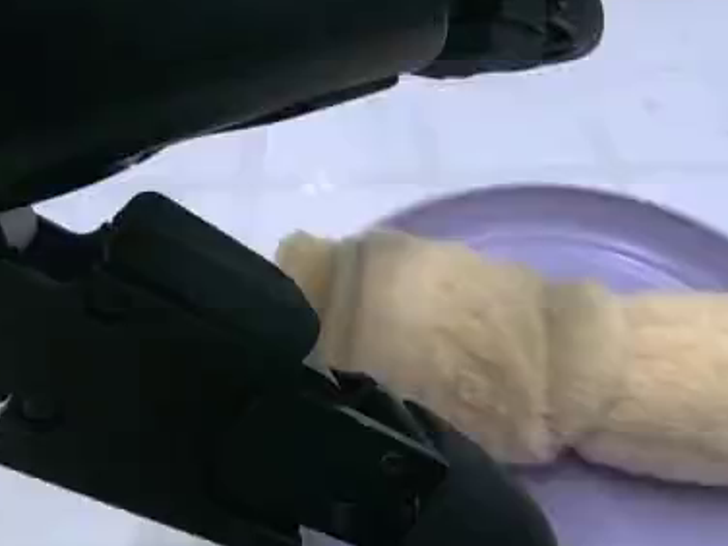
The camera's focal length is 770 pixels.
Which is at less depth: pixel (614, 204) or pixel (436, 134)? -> pixel (614, 204)
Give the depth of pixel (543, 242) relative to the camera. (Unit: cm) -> 31.1
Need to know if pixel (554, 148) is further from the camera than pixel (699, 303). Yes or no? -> yes
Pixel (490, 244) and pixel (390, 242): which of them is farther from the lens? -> pixel (490, 244)
